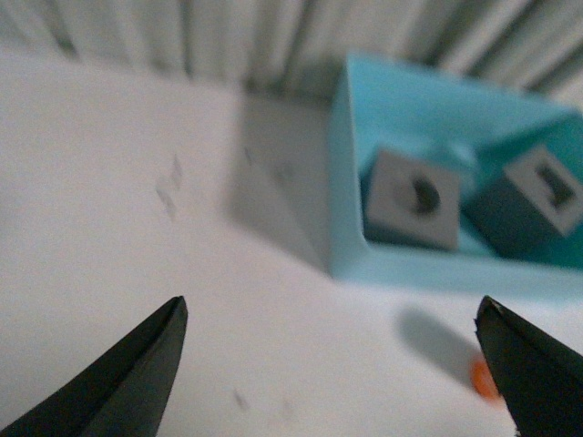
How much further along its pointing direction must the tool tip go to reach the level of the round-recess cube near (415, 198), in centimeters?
It's 25.6 cm.
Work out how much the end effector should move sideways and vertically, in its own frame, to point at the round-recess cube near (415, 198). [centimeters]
Go 11.8 cm to the right and 9.4 cm down.
